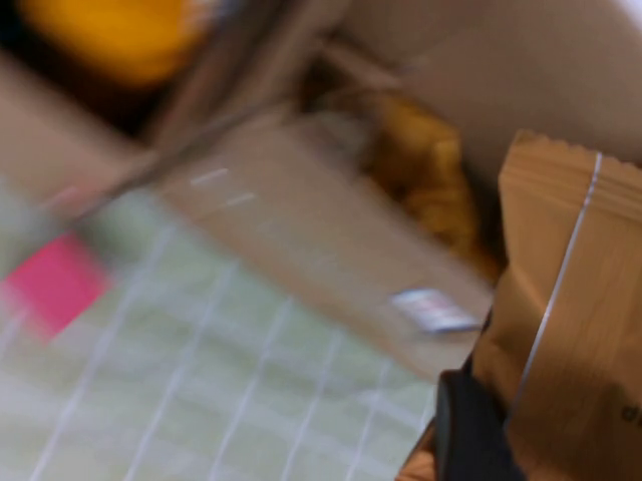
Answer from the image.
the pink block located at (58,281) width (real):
3.9 centimeters.
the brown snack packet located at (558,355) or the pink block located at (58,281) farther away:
The pink block.
